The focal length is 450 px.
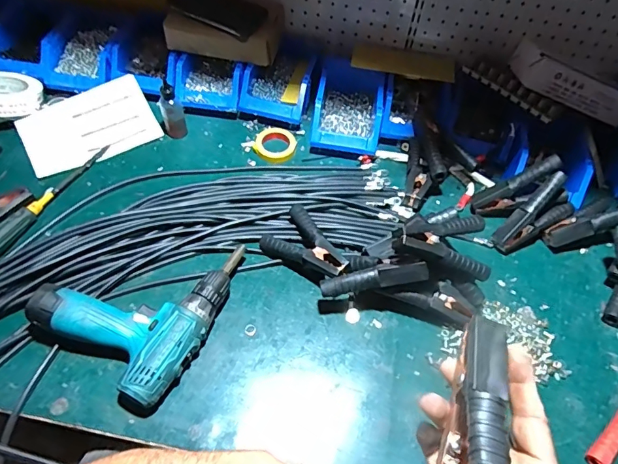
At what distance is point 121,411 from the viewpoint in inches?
20.55

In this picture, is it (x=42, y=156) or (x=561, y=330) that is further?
(x=42, y=156)

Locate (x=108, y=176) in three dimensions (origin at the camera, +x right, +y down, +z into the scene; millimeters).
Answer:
(-326, -90, 727)

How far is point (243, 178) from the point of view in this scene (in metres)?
0.737

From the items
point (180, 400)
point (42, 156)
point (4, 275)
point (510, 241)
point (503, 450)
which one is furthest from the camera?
point (42, 156)

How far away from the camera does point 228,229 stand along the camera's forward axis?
671 millimetres

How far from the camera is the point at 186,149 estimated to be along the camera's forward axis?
0.775 meters

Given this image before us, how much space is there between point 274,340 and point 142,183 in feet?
1.128

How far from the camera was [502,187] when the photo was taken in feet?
2.278

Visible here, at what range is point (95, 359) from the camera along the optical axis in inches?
22.07

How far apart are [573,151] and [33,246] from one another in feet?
2.841

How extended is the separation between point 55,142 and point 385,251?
0.579 metres

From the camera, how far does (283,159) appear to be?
771mm

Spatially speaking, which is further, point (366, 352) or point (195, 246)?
point (195, 246)

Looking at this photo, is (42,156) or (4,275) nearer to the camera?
(4,275)

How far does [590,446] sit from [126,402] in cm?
54.5

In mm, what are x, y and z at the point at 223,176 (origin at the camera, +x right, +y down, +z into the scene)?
(-142, -93, 744)

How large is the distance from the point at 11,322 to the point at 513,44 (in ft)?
2.946

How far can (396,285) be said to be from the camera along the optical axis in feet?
1.872

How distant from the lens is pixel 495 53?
0.818 m

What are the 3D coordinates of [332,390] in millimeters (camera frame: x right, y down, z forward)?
(29, 195, 551)

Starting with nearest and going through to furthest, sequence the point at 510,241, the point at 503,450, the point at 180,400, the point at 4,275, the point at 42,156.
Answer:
the point at 503,450 < the point at 180,400 < the point at 4,275 < the point at 510,241 < the point at 42,156

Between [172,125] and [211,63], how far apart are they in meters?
0.165
